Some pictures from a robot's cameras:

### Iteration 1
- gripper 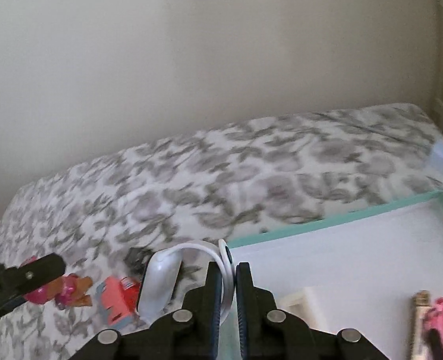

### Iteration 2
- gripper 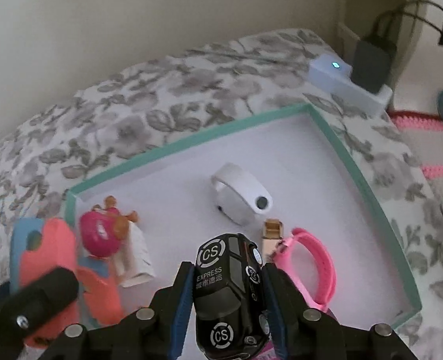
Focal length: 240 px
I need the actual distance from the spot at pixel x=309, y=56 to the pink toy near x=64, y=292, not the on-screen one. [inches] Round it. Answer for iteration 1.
20

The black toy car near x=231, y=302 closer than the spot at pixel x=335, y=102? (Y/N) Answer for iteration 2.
Y

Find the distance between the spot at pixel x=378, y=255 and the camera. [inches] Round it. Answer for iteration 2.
7

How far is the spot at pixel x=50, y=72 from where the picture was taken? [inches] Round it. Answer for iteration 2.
16

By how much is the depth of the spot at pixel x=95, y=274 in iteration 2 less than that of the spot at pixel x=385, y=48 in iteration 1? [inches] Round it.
8

